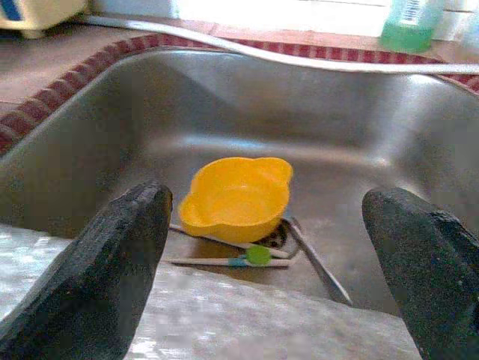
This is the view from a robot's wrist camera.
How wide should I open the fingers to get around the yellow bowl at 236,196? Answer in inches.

Approximately 4.1 inches.

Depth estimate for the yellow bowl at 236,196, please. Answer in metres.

Depth: 0.347 metres.

